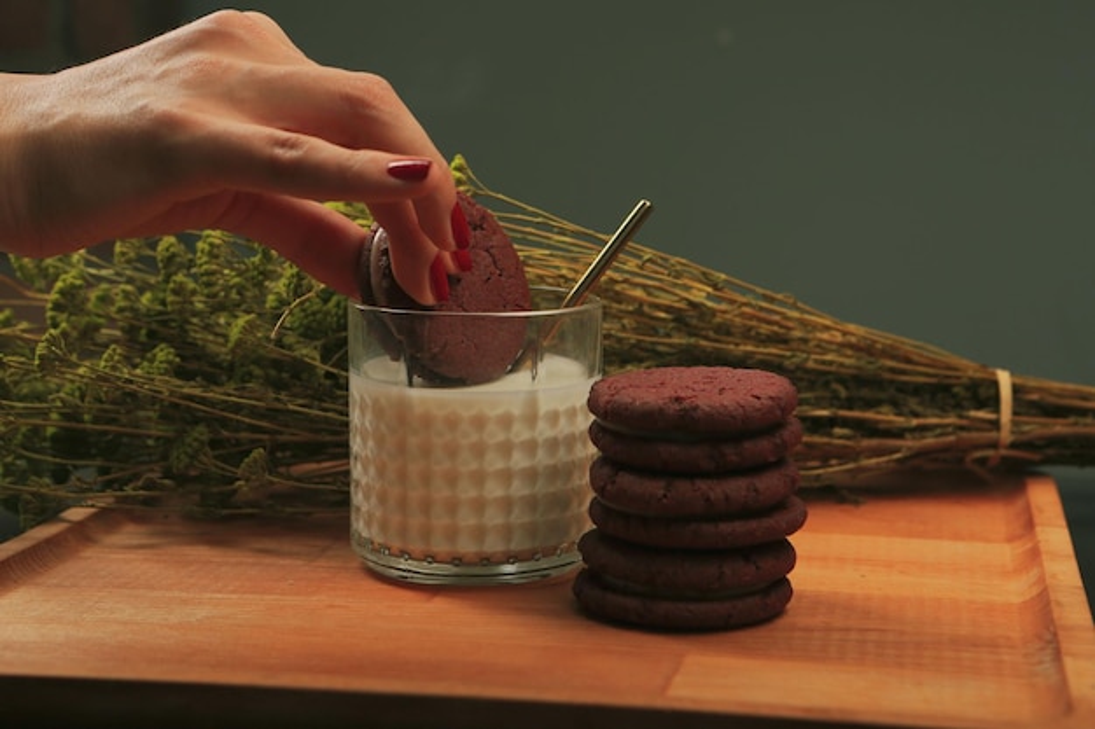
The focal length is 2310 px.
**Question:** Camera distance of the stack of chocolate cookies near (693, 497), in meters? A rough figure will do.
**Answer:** 0.69 meters

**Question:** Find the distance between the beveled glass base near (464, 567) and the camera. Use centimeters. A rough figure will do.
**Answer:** 76 centimeters

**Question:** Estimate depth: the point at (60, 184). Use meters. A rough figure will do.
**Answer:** 0.72 meters

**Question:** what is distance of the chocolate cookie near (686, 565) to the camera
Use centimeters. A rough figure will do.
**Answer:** 70 centimeters

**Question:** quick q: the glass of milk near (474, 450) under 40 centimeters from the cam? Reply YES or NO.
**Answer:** NO

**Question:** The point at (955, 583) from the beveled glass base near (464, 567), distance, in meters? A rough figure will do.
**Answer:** 0.16 meters

